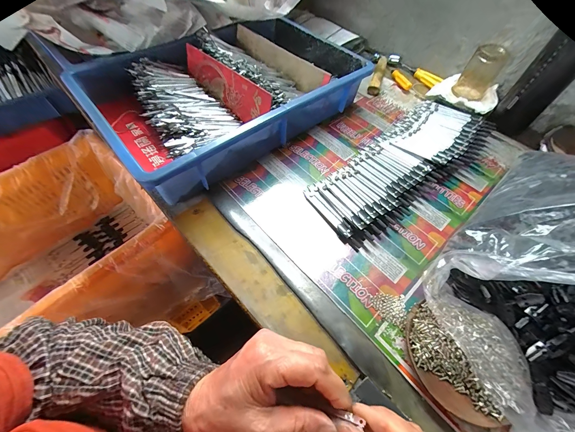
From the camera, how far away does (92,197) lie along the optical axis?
2.232 ft

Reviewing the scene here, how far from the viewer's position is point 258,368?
6.57 inches

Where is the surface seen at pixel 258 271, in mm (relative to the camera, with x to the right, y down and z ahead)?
(-36, 68, 304)

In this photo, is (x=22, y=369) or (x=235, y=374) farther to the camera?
(x=22, y=369)

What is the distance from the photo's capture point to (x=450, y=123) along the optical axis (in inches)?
17.23

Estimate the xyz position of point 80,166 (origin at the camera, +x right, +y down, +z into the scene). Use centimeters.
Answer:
(-51.2, -12.3, 61.3)

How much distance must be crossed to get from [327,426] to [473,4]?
67.8 centimetres

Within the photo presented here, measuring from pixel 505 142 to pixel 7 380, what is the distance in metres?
0.737

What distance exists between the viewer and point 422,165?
38.9cm

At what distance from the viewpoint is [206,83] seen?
17.67 inches

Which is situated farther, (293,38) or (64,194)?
(64,194)

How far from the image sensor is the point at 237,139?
0.329m

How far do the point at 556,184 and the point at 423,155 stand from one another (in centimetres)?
15.8

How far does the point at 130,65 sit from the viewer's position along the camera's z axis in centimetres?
40.8

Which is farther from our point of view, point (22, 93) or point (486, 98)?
point (22, 93)

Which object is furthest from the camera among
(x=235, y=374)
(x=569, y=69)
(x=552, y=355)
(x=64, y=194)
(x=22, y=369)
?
(x=64, y=194)

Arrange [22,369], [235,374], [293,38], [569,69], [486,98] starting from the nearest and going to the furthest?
[235,374]
[22,369]
[569,69]
[486,98]
[293,38]

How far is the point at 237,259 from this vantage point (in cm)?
31.0

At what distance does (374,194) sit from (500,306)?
0.190m

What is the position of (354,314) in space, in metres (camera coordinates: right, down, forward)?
(0.076, 0.112, 0.280)

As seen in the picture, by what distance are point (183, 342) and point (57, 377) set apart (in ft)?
0.341

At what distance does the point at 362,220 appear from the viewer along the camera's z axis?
33.1cm

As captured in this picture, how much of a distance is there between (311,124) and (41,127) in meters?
0.766
